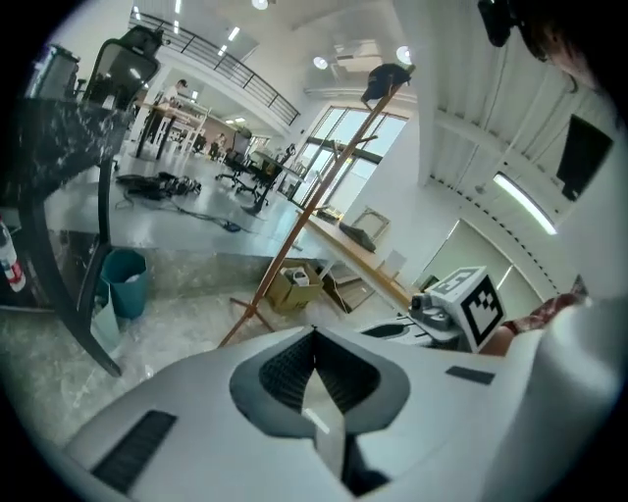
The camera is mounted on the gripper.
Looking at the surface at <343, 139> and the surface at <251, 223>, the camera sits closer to the surface at <251, 223>.
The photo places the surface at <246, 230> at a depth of 1.34 m.
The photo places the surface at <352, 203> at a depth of 3.87 m.
